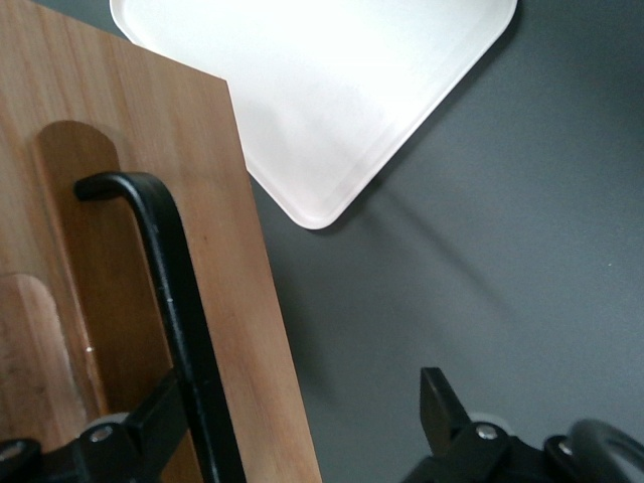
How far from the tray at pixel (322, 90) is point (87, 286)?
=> 29.4cm
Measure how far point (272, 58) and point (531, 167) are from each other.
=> 25.7cm
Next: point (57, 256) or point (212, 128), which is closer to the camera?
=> point (57, 256)
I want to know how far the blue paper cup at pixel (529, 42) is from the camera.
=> blue paper cup not found
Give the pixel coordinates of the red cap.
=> red cap not visible
